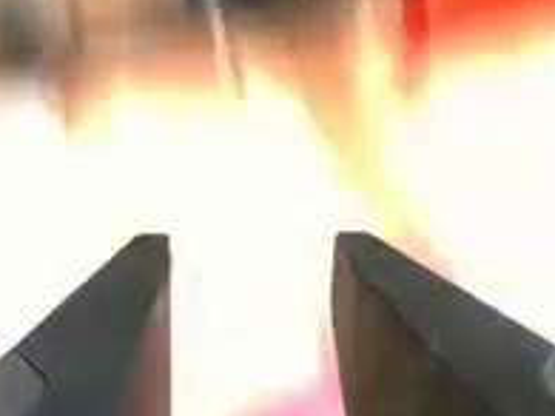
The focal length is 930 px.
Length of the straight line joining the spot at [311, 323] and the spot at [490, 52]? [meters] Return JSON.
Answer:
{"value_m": 0.244}
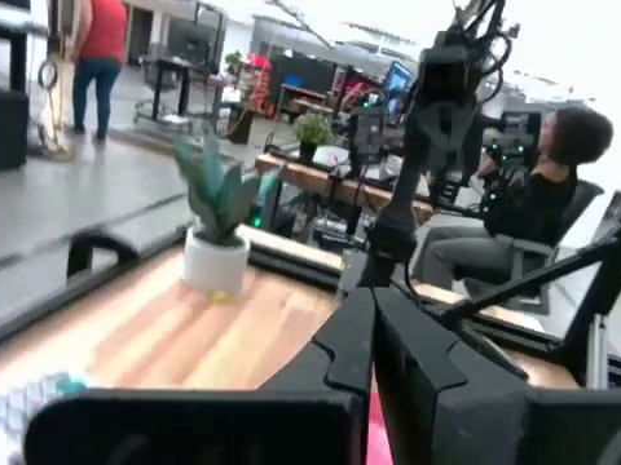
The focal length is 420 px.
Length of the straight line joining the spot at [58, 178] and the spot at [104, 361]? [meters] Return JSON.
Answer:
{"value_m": 3.489}
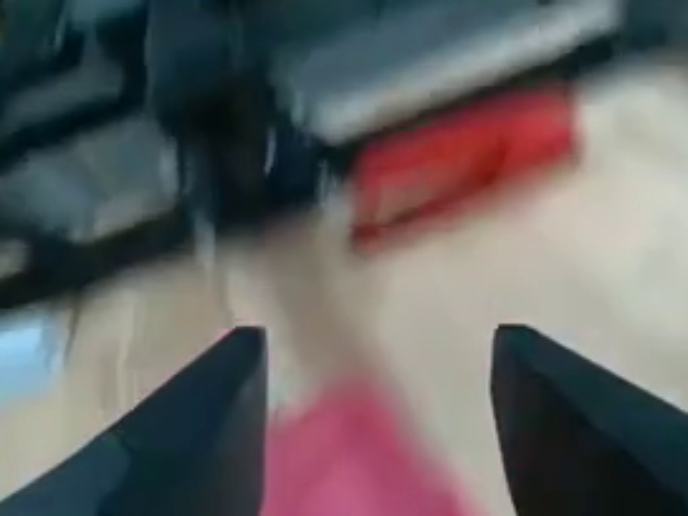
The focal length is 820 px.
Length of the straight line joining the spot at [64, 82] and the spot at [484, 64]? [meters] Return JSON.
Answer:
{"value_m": 0.532}
